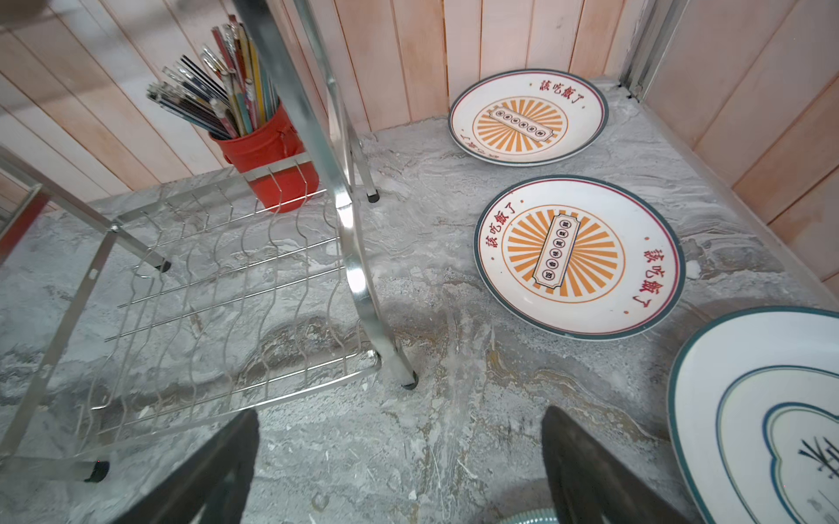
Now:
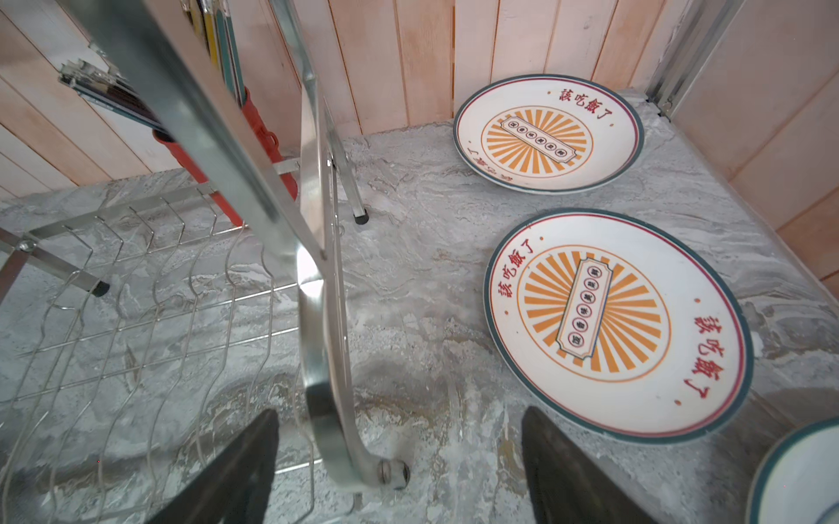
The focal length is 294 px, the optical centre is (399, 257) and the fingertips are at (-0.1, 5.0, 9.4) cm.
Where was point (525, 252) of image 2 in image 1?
[508, 213]
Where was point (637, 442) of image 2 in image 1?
[591, 339]
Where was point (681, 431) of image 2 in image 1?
[625, 329]
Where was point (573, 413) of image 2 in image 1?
[545, 324]
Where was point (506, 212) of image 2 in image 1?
[493, 184]
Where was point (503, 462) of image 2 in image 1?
[490, 366]
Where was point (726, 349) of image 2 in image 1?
[666, 272]
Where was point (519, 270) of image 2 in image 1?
[503, 226]
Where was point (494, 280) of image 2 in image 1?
[482, 235]
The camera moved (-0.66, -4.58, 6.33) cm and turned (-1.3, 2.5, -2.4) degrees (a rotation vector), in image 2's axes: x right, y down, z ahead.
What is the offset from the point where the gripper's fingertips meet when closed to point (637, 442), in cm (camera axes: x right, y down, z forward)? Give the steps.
Match in image 1: (591, 339)
Lens distortion: small
Without the rotation = (591, 339) rotated by (1.3, -2.5, 2.4) degrees = (569, 337)
Shift in y = 337 − 442 = -105 px
Pixels from centre = 337 − 257 = 80 px
Depth = (focal length × move down − pixels from centre × move ahead) ÷ shift = (294 × (-4.58) − 80 × 6.33) ÷ (-105) = (-1346.52 − 506.4) ÷ (-105) = -1852.92 ÷ (-105) = 17.6 cm
Right of the camera ≈ 14.4 cm
Down from the camera ≈ 10.4 cm
From the fingertips = (right, down, depth) − fingertips = (14.4, 10.4, 17.6) − (-0.1, 5.0, 9.4) = (14.5, 5.4, 8.2) cm
Between the fingers? no
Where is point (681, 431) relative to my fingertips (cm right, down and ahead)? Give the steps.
Match in image 1: (625, 329)
Lens distortion: small
Without the rotation = (625, 329) rotated by (1.3, -2.5, 2.4) degrees = (601, 329)
Shift in y = 329 − 431 = -102 px
Pixels from centre = 329 − 257 = 72 px
Depth = (focal length × move down − pixels from centre × move ahead) ÷ shift = (294 × (-4.58) − 72 × 6.33) ÷ (-102) = (-1346.52 − 455.76) ÷ (-102) = -1802.28 ÷ (-102) = 17.7 cm
Right of the camera ≈ 17.1 cm
Down from the camera ≈ 9.9 cm
From the fingertips = (right, down, depth) − fingertips = (17.1, 9.9, 17.7) − (-0.1, 5.0, 9.4) = (17.2, 4.9, 8.3) cm
Between the fingers? no
